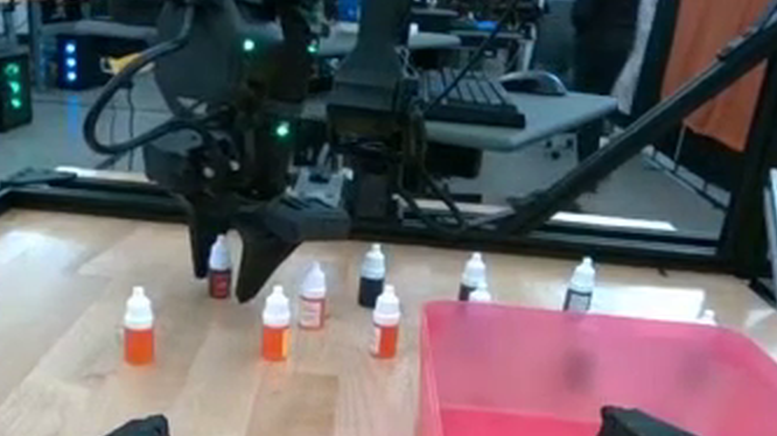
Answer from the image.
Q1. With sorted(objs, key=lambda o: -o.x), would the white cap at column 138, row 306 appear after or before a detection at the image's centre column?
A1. after

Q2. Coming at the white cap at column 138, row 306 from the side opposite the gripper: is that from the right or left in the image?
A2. left

